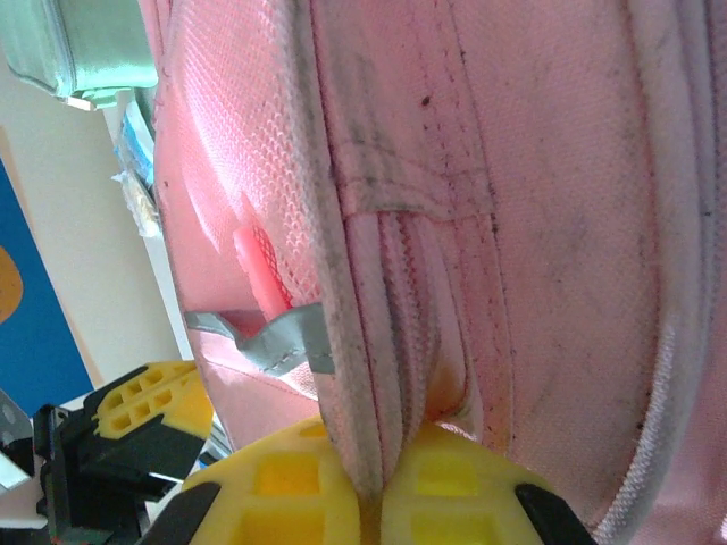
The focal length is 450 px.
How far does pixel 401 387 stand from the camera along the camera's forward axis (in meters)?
0.071

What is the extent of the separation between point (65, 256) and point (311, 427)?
2.366 feet

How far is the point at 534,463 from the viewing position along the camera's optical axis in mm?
107

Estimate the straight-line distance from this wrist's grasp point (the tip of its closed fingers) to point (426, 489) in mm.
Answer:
31

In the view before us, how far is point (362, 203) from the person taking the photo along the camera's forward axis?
6.7 cm

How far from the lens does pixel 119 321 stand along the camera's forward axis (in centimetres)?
71.9

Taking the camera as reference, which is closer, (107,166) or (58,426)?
(58,426)

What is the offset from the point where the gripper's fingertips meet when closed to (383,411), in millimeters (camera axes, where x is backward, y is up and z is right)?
(26, 13, 2)

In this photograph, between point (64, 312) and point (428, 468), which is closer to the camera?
point (428, 468)

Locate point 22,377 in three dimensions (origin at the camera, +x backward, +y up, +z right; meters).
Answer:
(-0.645, -0.157, -0.494)

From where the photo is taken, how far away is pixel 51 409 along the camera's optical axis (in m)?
0.275

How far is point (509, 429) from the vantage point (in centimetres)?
10.6

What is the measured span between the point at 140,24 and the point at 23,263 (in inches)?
16.56

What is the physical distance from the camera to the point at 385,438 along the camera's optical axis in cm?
6.9

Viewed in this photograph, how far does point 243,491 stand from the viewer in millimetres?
62

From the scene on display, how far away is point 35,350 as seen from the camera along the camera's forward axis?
0.650m

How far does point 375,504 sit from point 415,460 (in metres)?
0.011

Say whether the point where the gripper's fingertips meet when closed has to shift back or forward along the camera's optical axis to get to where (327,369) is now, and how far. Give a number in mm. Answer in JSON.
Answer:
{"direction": "back", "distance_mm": 25}

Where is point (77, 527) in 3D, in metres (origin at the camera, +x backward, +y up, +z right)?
(-0.212, -0.124, -0.136)

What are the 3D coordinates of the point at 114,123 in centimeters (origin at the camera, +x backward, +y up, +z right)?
(-59.0, 19.7, -32.9)

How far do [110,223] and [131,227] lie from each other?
0.030m

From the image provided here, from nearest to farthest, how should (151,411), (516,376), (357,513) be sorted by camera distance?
(357,513) → (516,376) → (151,411)

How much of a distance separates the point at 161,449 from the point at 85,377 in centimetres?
55.8

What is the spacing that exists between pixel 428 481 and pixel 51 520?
0.239 meters

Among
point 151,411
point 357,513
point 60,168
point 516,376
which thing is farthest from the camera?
point 60,168

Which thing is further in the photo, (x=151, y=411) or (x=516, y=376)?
(x=151, y=411)

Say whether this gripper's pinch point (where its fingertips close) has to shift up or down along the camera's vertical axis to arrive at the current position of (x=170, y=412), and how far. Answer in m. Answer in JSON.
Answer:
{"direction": "down", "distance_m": 0.045}
